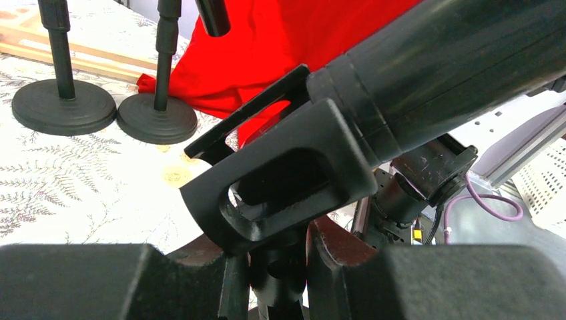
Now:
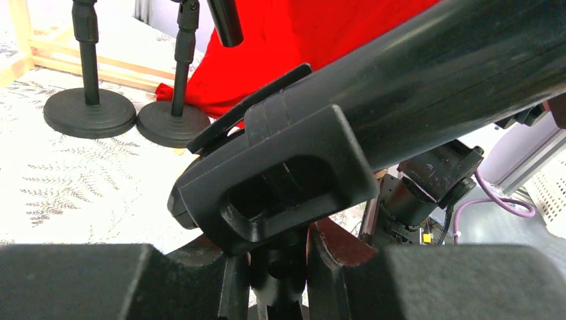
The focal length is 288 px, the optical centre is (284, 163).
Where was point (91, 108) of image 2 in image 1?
[65, 102]
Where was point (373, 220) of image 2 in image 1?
[364, 217]
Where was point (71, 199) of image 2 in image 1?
[45, 204]
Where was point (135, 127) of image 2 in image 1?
[115, 122]
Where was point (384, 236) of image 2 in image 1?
[375, 234]
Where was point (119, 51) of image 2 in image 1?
[95, 38]
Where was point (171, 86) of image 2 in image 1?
[154, 77]
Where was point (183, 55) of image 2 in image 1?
[165, 46]
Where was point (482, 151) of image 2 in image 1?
[476, 150]
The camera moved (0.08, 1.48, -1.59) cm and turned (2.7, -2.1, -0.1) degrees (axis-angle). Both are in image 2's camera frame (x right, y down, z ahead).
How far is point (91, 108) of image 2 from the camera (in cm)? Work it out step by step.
In image 1: (65, 102)
Lens distortion: small
Corrected for the turn = (65, 102) rotated by (-2.7, 2.1, 0.1) degrees = (83, 117)
Parallax in y = 117 - 108 = 9 px, too small to triangulate
Estimated depth ≈ 39.2 cm
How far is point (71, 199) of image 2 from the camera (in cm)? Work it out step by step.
In image 1: (45, 204)
Lens distortion: small
Corrected for the turn = (45, 204) rotated by (-2.7, 2.1, 0.1) degrees = (60, 216)
Parallax in y = 216 - 199 = 17 px
Pixels from centre = 216 - 163 = 53 px
Depth = (focal length · move down - pixels from centre · move ahead) / parallax = (288 · 1.48 - 53 · (-1.59)) / 17 = (426.24 - (-84.27)) / 17 = 510.51 / 17 = 30.0 cm
